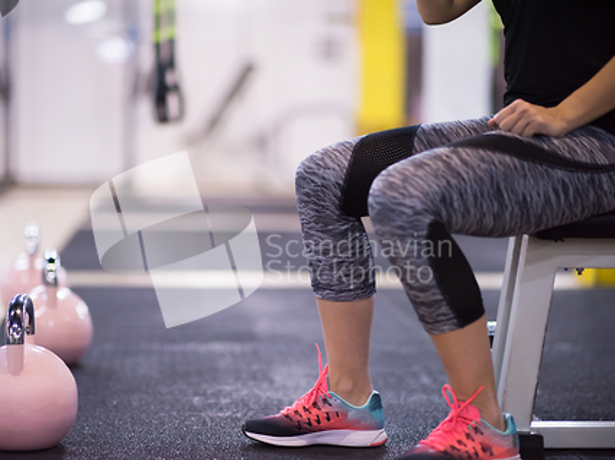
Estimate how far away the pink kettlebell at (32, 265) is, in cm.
401.3
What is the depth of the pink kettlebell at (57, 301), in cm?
363.7
